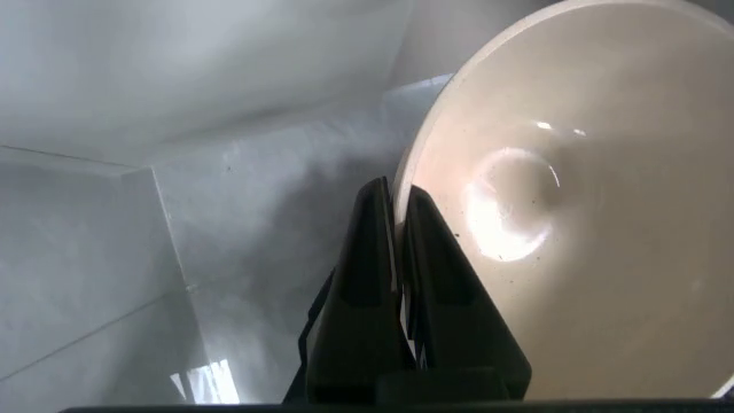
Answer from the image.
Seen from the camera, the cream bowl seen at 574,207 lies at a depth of 17 cm.
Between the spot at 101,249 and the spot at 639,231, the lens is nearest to the spot at 639,231.
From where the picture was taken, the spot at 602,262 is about 17 cm away.
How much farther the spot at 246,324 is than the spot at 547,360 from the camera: 59 cm.
